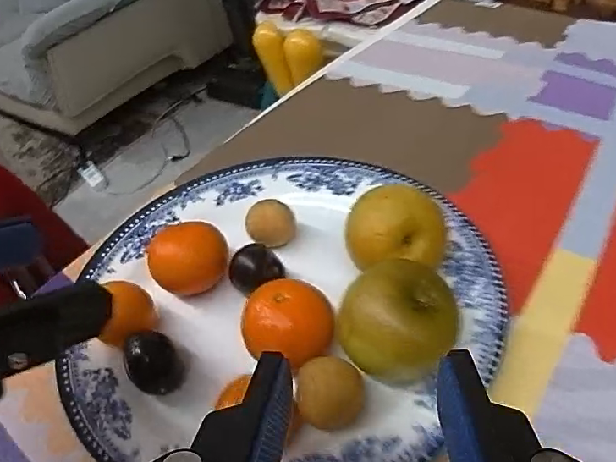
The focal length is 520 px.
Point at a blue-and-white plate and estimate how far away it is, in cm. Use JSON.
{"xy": [128, 427], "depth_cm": 19.0}
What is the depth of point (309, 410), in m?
0.186
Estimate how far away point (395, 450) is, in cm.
17.9
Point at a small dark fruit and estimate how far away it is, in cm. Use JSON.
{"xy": [156, 370], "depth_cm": 20.1}
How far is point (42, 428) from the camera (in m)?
0.201
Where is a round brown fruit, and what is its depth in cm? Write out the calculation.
Position in the image: (330, 385)
Edge pixels: (330, 356), (330, 431)
Apparent size = 431 − 356 = 75 px
True size ≈ 2.9 cm
Depth = focal length × true size ÷ apparent size = 520 × 2.9 ÷ 75 = 20.1 cm
